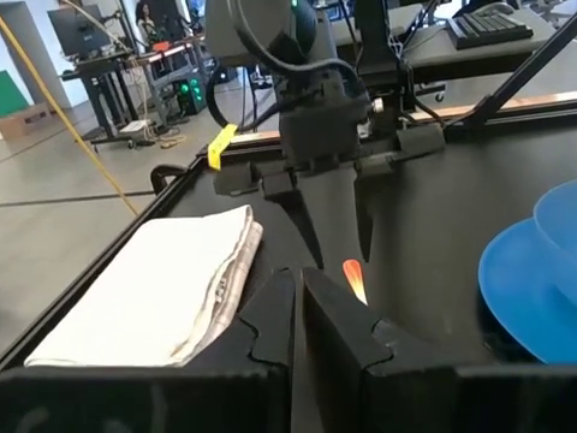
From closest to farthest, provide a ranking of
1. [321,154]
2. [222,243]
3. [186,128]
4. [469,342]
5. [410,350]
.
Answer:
[410,350], [321,154], [469,342], [222,243], [186,128]

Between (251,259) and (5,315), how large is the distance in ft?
6.781

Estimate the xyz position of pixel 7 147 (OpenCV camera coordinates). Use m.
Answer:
(-4.012, -0.989, 5.269)

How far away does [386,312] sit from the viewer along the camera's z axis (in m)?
0.361

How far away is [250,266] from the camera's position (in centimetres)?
46.0

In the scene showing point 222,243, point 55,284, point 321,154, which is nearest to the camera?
point 321,154

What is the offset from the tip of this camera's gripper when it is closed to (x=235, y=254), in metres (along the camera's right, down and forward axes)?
(-0.062, 0.021, 0.313)

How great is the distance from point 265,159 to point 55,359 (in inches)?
20.24

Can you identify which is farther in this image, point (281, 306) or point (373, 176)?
point (373, 176)

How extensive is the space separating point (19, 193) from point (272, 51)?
164.34 inches

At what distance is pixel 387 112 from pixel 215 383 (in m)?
0.715

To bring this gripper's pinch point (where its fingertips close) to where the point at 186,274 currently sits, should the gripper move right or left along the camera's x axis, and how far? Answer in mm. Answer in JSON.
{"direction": "left", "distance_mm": 110}

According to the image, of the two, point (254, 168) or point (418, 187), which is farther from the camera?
point (418, 187)

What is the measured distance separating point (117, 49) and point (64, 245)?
2525 mm

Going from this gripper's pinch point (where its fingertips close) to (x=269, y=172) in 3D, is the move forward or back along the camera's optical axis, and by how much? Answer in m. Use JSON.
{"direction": "forward", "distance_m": 0.206}

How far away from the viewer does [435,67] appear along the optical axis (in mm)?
989

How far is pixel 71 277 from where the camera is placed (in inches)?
82.39

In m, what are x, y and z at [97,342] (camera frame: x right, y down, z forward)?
(-0.176, 0.116, 0.346)

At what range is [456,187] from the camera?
536 millimetres

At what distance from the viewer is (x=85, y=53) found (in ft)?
12.602

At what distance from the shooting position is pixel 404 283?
389 mm

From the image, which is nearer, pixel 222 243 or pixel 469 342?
pixel 469 342

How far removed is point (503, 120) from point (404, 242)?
37.8 centimetres

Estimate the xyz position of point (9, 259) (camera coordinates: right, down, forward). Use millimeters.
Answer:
(-1844, 282, 2427)

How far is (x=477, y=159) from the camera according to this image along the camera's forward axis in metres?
0.593

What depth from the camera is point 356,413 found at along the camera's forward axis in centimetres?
6.5

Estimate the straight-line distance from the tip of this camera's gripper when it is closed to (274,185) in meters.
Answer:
0.206
